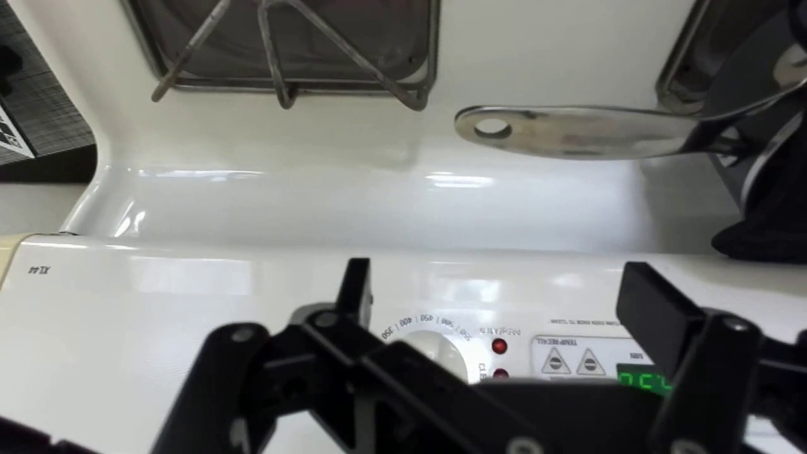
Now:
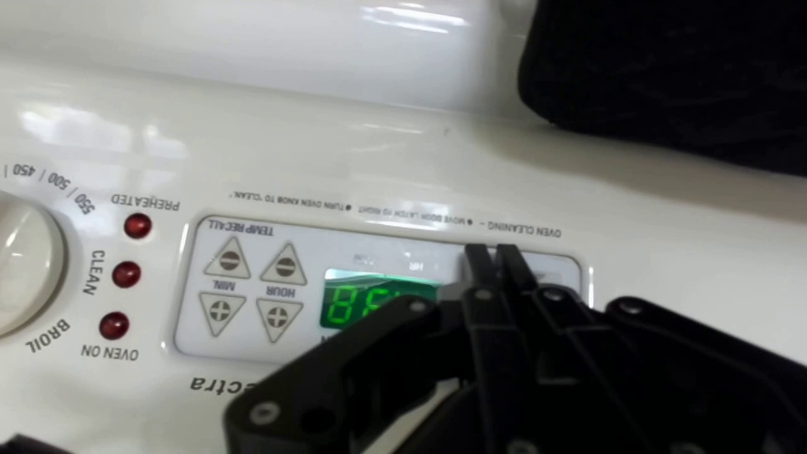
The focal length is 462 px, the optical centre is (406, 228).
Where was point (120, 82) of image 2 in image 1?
[466, 259]
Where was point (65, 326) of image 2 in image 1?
hidden
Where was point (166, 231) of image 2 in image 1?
[516, 347]
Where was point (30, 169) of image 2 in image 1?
[430, 316]
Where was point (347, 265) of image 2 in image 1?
[627, 360]
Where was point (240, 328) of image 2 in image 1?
hidden
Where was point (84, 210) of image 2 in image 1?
[467, 339]
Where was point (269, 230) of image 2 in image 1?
[574, 342]
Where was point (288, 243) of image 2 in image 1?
[587, 349]
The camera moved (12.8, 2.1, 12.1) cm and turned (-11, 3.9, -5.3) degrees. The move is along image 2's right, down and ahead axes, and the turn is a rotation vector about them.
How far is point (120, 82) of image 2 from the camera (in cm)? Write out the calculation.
In image 1: (466, 259)
Lens distortion: small
Corrected for the turn = (466, 259) rotated by (11, -3.9, 5.3) degrees = (435, 174)
Parallax in x = 435 − 120 = 315 px
Pixels from centre = 435 − 406 = 29 px
Depth = (focal length × move right − pixels from centre × move ahead) ÷ parallax = (462 × 12.8 − 29 × 12.1) ÷ 315 = (5913.6 − 350.9) ÷ 315 = 5562.7 ÷ 315 = 17.7 cm
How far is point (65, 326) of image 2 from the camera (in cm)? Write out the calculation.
In image 1: hidden, so can't triangulate
Estimated depth ≈ 15.7 cm
